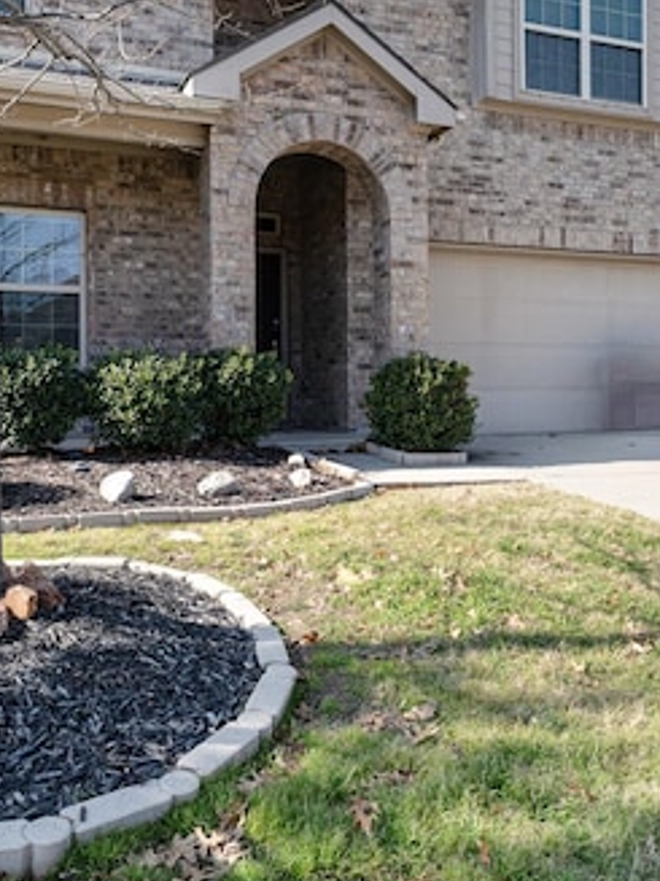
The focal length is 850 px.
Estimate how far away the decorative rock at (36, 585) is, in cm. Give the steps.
Endpoints: (12, 567), (62, 609)
True span ~ 29.1 cm
Span in pixels = sqrt((62 - 12)**2 + (609 - 567)**2) = 65 px
Depth = focal length * true span / span in pixels = 850 * 29.1 / 65 = 380.5 cm
